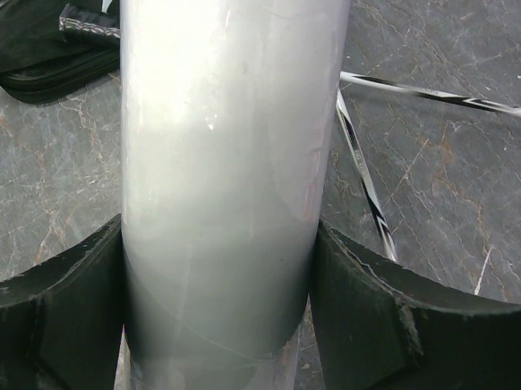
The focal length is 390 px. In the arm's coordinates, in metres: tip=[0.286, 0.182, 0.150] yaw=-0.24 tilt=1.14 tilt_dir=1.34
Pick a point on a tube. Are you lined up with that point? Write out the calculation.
Tube: pixel (235, 139)
Going straight down, the gripper lands at: (219, 220)
Offset right in the image ≈ 0.007 m
Offset up in the image ≈ 0.010 m
Image right, in the arm's axes = (cos(yaw), sin(yaw)) = (cos(-0.24), sin(-0.24)) = (0.971, -0.238)
Image up, in the arm's axes = (-sin(yaw), cos(yaw)) = (0.238, 0.971)
Move = offset right * image right + offset up * image up = 0.007 * (0.971, -0.238) + 0.010 * (0.238, 0.971) = (0.009, 0.008) m
New position = tip + move = (0.286, 0.182) + (0.009, 0.008) = (0.295, 0.190) m
Length of the move = sqrt(0.009^2 + 0.008^2) = 0.012 m
Lined up (within 0.02 m)? 0.012 < 0.02, so yes
